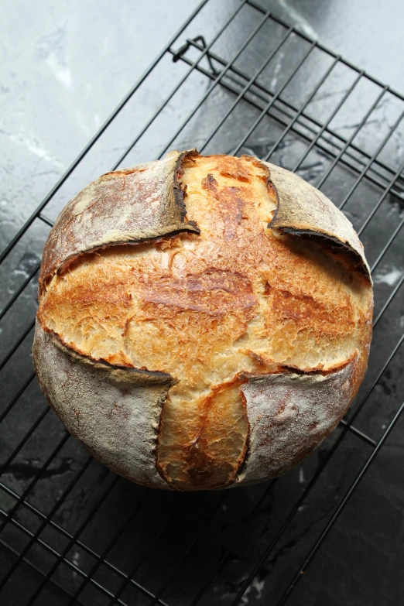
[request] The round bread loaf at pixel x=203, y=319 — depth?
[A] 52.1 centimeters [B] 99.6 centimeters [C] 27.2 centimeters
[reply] A
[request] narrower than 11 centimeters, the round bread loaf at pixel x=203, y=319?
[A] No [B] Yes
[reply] A
